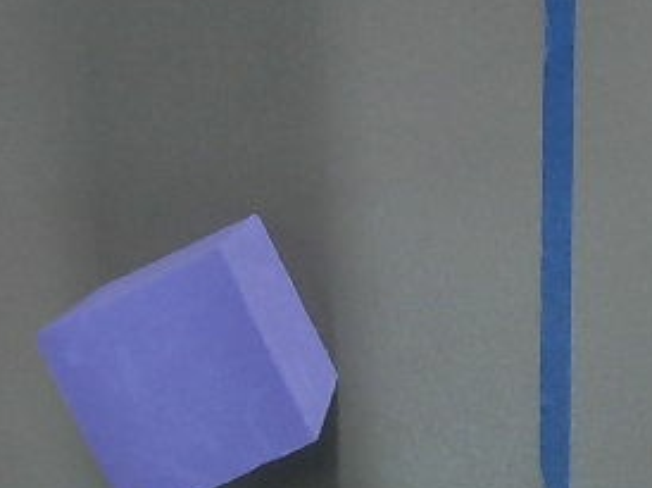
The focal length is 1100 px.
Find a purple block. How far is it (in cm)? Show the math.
Position in the image: (193, 365)
Opposite edges: (79, 429), (307, 315)
Size in pixels = sqrt((307 - 79)**2 + (429 - 315)**2) = 255 px
Actual size ~ 7.7 cm
Distance = focal length * actual size / size in pixels = 1100 * 7.7 / 255 = 33.2 cm
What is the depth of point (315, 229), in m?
0.366
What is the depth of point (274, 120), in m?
0.364
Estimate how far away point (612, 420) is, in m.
0.366
